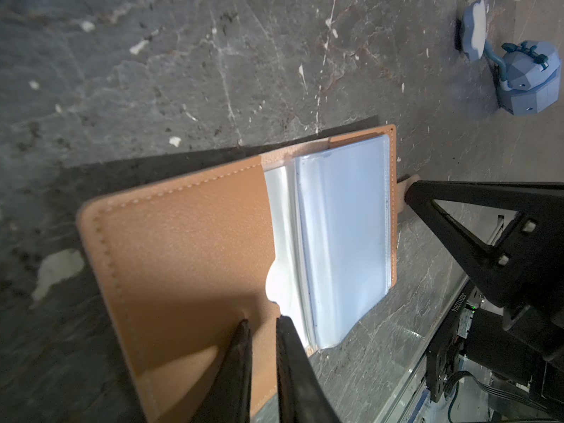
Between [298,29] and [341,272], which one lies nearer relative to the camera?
[298,29]

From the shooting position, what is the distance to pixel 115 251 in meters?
0.060

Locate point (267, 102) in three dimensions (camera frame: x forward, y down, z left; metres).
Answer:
(0.095, -0.042, 0.007)

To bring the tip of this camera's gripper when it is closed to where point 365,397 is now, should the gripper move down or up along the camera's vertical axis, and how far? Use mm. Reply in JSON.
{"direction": "down", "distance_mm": 85}

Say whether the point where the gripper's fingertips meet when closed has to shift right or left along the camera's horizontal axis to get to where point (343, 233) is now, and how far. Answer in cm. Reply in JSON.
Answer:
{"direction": "right", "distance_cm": 3.9}

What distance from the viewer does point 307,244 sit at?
111mm

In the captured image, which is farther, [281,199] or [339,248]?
[339,248]

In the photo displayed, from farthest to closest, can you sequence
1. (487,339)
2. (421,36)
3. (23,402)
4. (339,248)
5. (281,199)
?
(487,339)
(421,36)
(339,248)
(281,199)
(23,402)

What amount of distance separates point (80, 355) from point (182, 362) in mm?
28

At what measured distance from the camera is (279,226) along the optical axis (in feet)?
0.330

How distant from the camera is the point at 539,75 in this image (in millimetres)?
316

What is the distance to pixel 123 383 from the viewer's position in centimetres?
7.3

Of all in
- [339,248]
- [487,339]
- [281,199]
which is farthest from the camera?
[487,339]

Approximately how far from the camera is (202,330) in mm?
79

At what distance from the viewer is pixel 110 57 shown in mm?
59

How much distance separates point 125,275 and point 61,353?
26mm

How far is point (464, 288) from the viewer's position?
36.1 centimetres

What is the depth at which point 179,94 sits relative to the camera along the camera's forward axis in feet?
0.237

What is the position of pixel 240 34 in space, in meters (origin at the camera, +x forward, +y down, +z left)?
(0.084, -0.061, 0.016)

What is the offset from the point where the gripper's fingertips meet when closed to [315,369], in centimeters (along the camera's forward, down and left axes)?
(4.6, 3.8, -2.6)

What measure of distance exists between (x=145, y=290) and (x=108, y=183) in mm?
30

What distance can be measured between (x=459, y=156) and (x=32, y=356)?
14.16 inches

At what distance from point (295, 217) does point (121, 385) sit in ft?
0.265

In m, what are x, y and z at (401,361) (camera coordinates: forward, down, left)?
(0.232, 0.128, -0.109)

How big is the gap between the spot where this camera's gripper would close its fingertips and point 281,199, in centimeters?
5.2

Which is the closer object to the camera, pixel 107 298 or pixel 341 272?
pixel 107 298

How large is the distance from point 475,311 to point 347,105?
335 mm
